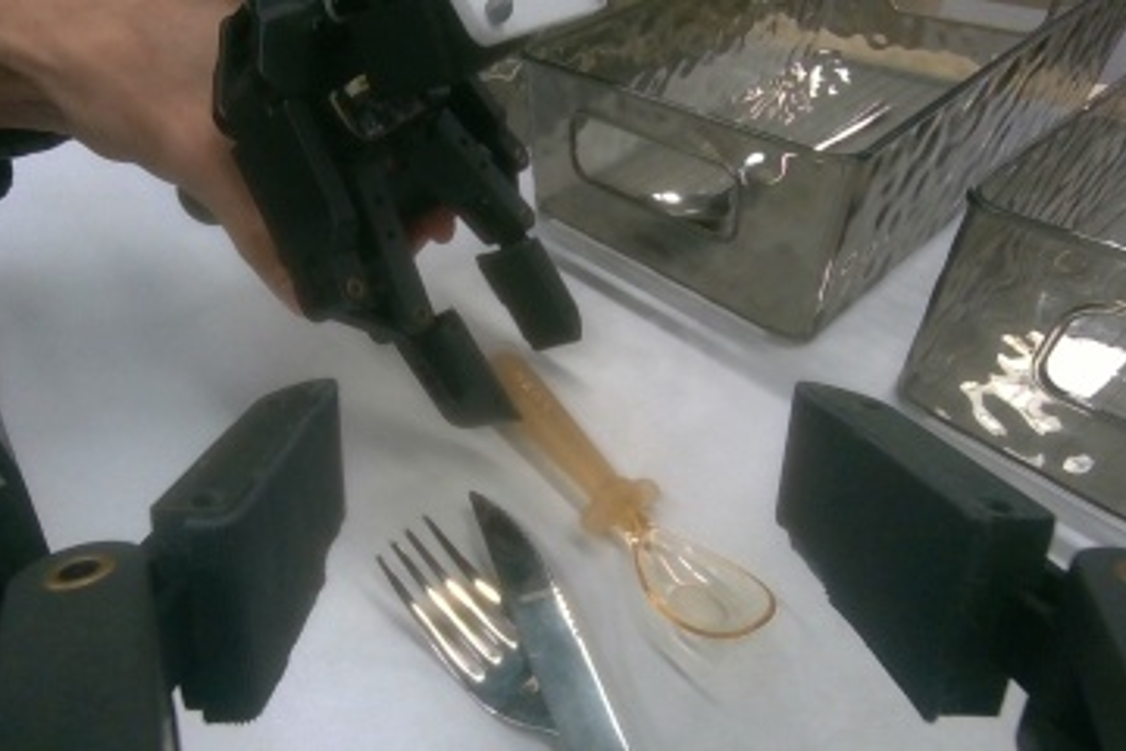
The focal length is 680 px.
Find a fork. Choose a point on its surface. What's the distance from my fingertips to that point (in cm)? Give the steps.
Where the fingertips would meet: at (553, 416), depth ~ 11.2 cm
Fork: at (458, 611), depth ~ 19.1 cm
Forward = object depth - fingertip depth = 19.1 - 11.2 = 7.9 cm
Right of the fingertips ~ -2.0 cm
Down from the fingertips ~ 6.0 cm
Straight-line distance = sqrt(forward**2 + right**2 + down**2) = sqrt(7.9**2 + (-2.0)**2 + 6.0**2) = 10.1 cm
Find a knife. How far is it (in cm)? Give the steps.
Pixel: (530, 592)
Opposite edges: (519, 633), (571, 611)
Apparent size = sqrt((571 - 519)**2 + (633 - 611)**2) = 56 px
True size ~ 1.5 cm
Distance = focal length * true size / apparent size = 680 * 1.5 / 56 = 18.2 cm
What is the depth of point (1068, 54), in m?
0.286
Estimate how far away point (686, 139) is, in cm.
23.8
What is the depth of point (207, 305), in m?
0.309
